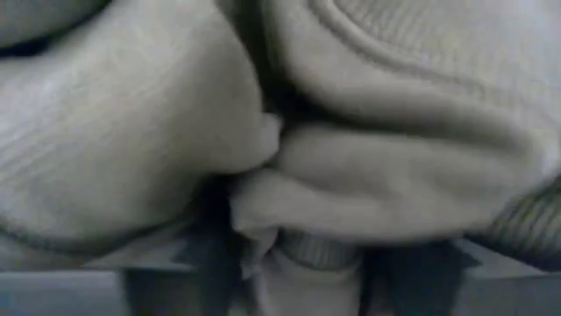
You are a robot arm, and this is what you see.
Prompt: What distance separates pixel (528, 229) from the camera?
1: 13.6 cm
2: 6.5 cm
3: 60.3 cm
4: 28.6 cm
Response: 2

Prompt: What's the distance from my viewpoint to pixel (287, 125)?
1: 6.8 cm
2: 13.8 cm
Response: 1

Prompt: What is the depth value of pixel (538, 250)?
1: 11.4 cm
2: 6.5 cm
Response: 2

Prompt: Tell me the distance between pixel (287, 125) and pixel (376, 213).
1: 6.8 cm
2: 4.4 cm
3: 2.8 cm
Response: 3

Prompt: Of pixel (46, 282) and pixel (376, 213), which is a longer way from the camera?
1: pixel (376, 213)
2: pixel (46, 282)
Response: 1

